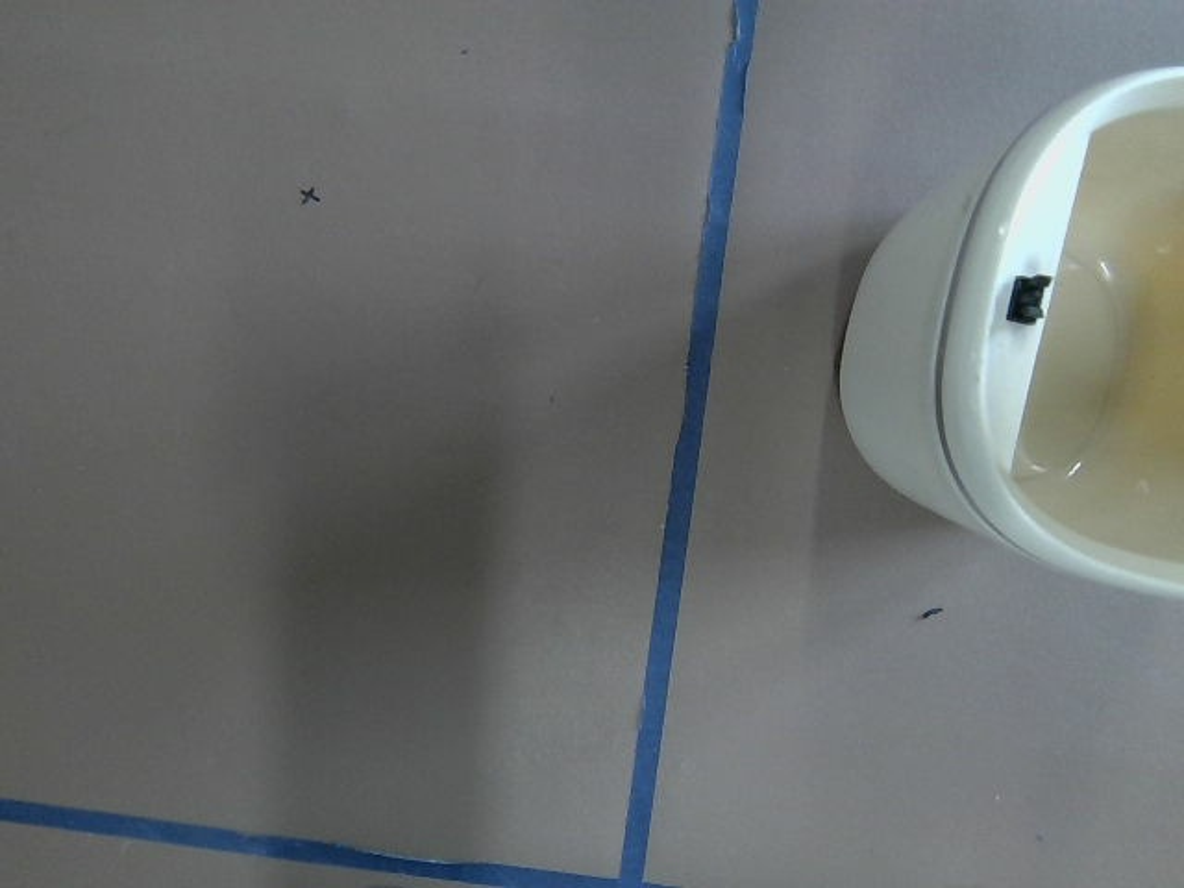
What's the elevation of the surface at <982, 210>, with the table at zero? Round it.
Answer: Roughly 13 cm.
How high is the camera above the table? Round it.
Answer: Roughly 35 cm.
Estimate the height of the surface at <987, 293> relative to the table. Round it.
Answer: Roughly 13 cm.
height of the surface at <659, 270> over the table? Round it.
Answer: Roughly 0 cm.
